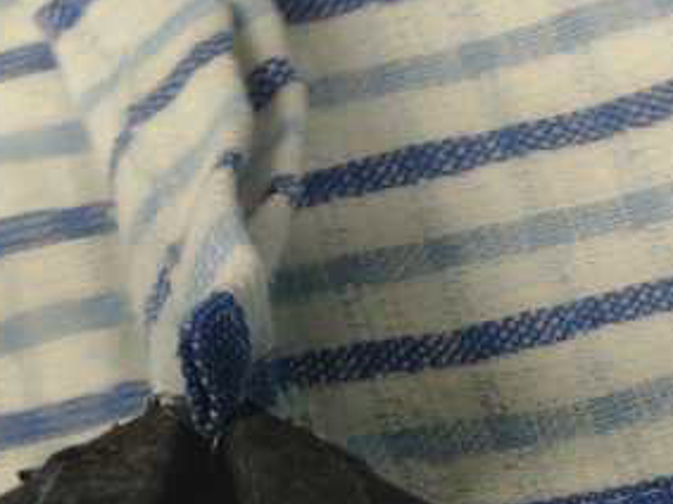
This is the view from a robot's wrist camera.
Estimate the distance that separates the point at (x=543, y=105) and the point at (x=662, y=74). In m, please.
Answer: 0.016 m
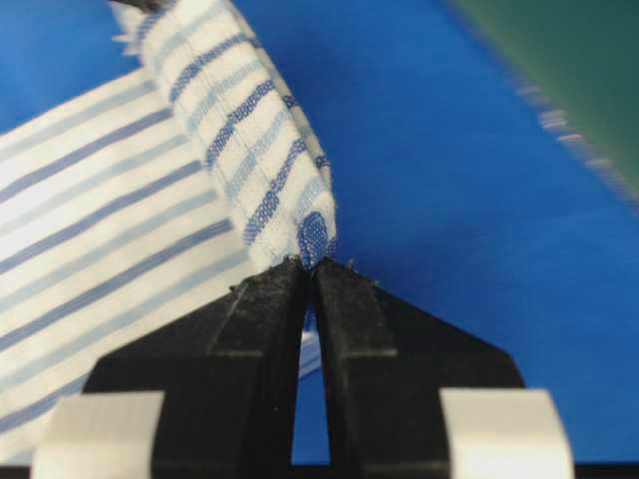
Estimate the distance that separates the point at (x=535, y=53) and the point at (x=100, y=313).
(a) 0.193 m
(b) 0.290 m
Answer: (a) 0.193 m
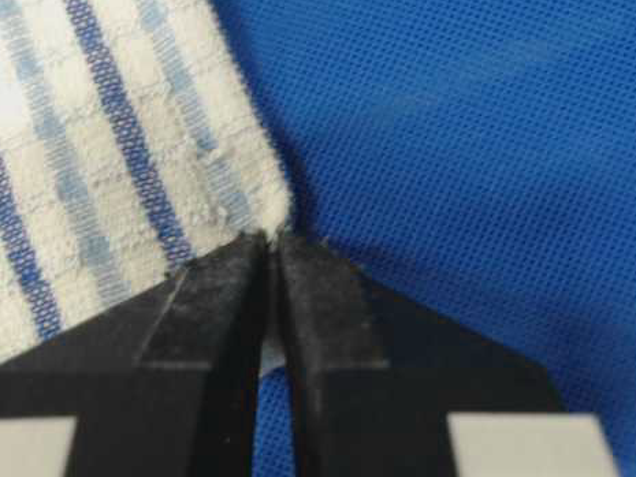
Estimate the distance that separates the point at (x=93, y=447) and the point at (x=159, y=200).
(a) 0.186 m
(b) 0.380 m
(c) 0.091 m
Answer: (c) 0.091 m
